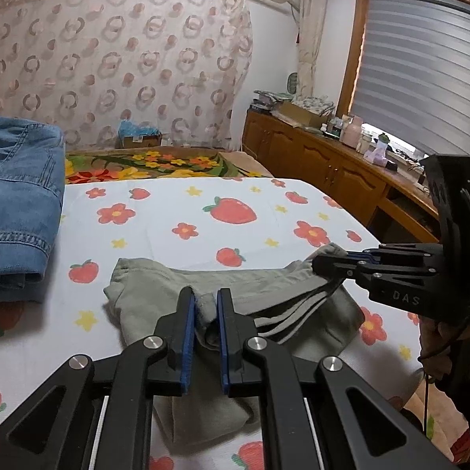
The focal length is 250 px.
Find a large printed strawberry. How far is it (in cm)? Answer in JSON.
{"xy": [232, 211], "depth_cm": 37.8}
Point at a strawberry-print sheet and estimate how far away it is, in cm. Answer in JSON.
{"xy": [217, 225], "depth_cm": 34.1}
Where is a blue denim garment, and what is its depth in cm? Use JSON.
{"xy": [8, 213], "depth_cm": 16.2}
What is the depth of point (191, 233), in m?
0.318
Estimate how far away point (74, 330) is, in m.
0.179
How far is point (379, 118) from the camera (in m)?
1.315
